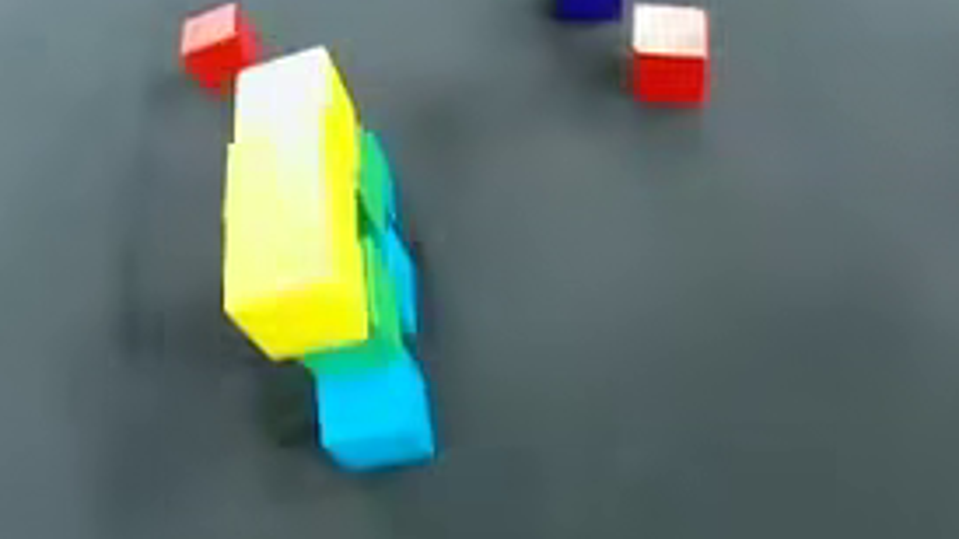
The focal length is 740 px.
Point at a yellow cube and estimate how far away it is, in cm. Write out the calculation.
Position in the image: (292, 218)
Opposite edges: (295, 152), (295, 355)
Size in pixels = 355 - 152 = 203 px
Real size ~ 5.8 cm
Distance from the camera = focal length * real size / size in pixels = 740 * 5.8 / 203 = 21.1 cm
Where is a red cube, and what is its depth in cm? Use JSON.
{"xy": [663, 33], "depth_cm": 26.3}
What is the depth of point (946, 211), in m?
0.240
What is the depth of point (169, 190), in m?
0.332
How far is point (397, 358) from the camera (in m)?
0.232
